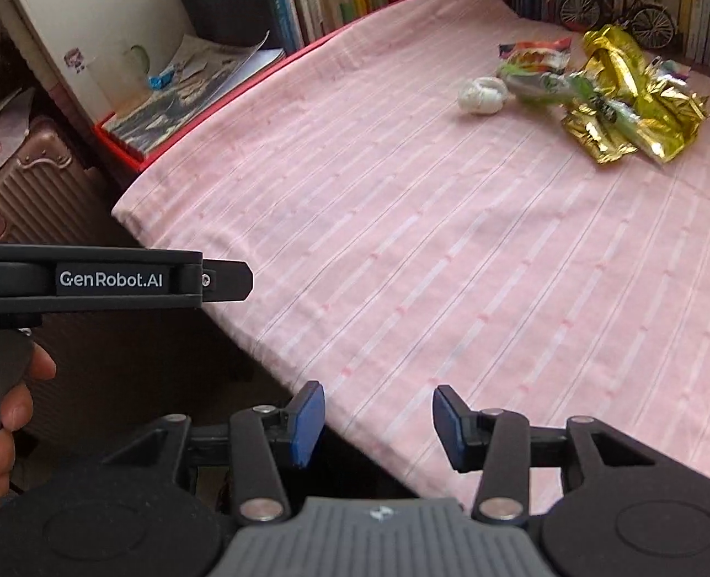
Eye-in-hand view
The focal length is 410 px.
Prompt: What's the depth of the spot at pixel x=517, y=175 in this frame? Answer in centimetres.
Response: 28.8 cm from the camera.

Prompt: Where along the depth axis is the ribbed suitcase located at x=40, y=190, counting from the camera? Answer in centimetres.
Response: 46.9 cm.

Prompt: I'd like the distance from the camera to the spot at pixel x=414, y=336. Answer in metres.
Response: The camera is 0.238 m from the spot at pixel x=414, y=336.

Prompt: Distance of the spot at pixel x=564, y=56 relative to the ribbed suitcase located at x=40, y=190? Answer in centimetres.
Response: Looks like 68.7 cm.

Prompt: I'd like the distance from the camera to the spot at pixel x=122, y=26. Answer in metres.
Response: About 0.452 m.

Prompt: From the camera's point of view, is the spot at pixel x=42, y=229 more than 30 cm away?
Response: yes

